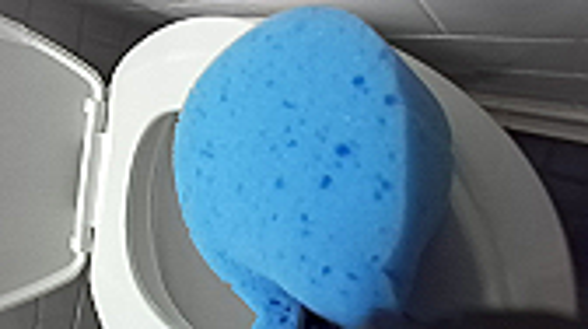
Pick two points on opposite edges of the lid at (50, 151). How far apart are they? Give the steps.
Real size ~ 31.0 cm
Opposite edges: (50, 43), (50, 288)
Apparent size = 288 - 43 = 245 px
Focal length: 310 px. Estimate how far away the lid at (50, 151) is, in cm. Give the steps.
Distance from the camera = focal length * real size / apparent size = 310 * 31.0 / 245 = 39.2 cm
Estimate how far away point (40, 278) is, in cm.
39.5
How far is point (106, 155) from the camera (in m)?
0.394
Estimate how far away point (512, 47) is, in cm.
22.4
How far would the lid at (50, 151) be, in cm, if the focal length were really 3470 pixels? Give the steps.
Distance from the camera = focal length * real size / apparent size = 3470 * 31.0 / 245 = 439.1 cm
